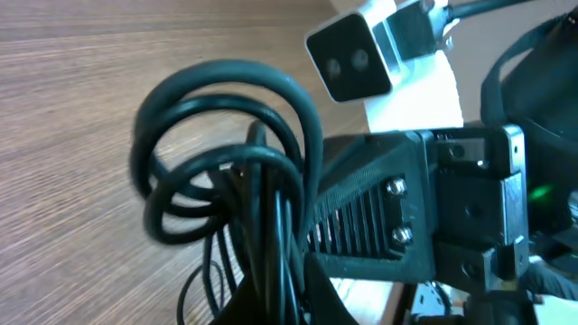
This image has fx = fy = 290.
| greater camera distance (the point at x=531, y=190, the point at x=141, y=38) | point at x=141, y=38 |
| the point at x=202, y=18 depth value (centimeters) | 42.0 |
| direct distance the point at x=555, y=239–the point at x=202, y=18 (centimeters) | 45.1 |
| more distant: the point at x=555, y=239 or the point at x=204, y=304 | point at x=204, y=304 |
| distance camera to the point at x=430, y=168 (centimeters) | 12.3 |
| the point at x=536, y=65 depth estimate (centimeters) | 13.9 |
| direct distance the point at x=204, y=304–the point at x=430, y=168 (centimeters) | 23.1 |
